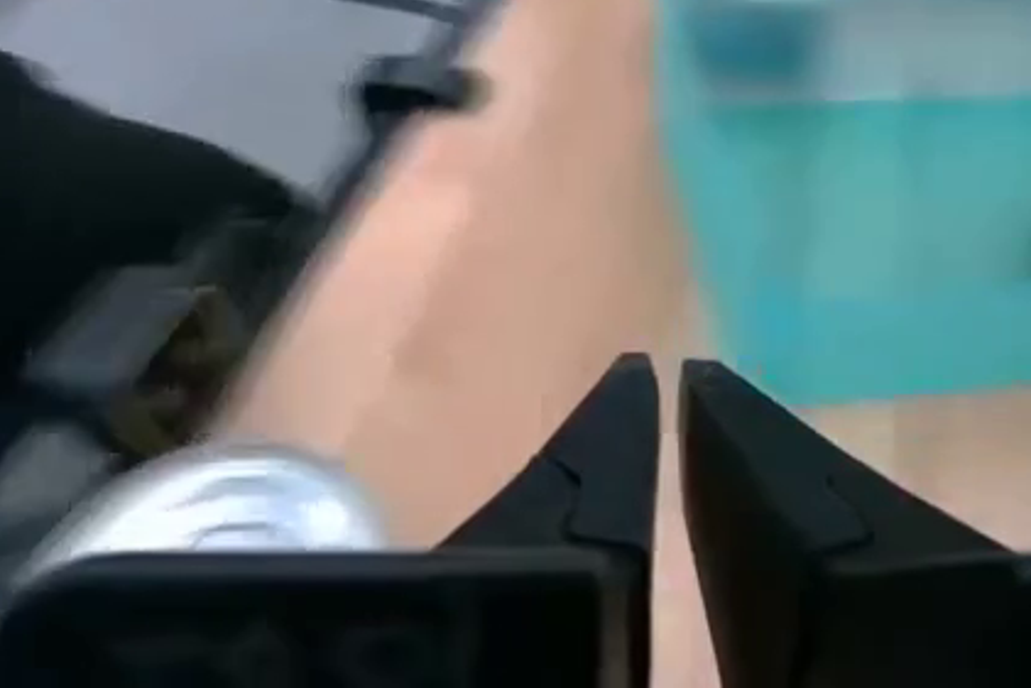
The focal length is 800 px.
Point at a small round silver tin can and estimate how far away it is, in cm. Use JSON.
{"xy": [224, 495], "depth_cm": 20.8}
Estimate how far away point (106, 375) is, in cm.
21.3
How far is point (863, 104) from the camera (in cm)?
39.1
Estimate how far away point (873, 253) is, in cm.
32.5
